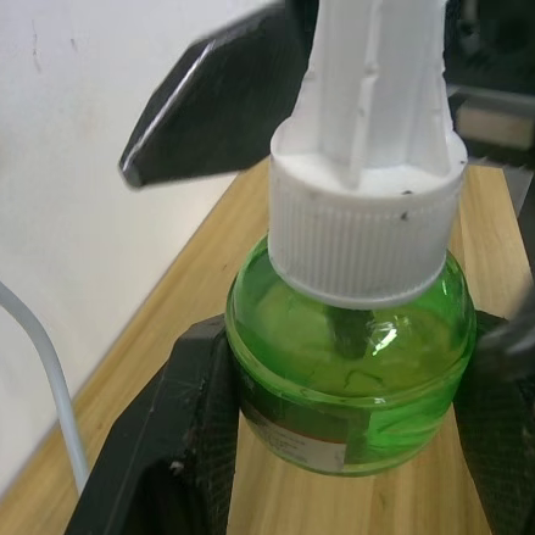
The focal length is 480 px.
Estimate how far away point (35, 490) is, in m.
0.253
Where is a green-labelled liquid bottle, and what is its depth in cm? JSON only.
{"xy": [351, 316], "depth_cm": 6.6}
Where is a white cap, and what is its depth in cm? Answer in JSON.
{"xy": [371, 155], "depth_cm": 5.6}
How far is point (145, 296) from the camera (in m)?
0.366
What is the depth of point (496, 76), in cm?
9.3
